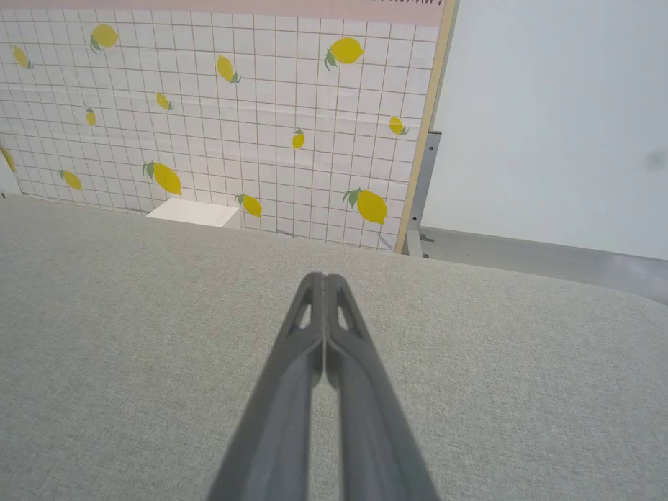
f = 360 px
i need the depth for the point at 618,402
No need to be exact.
29 cm.
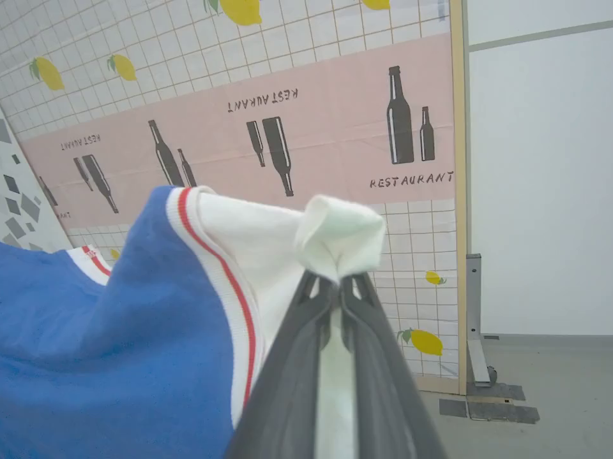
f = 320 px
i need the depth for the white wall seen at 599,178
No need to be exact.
67 cm.
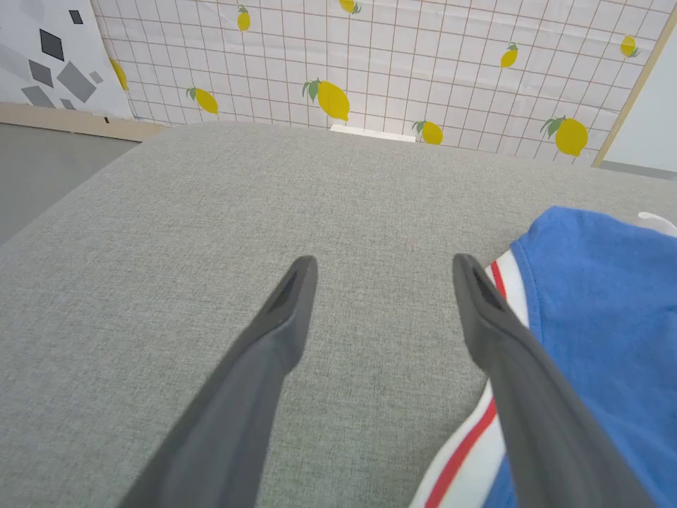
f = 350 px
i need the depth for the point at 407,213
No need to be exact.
26 cm.
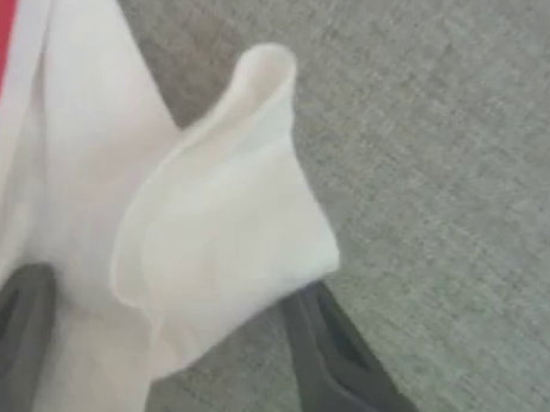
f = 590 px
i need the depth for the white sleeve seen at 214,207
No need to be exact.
9 cm.
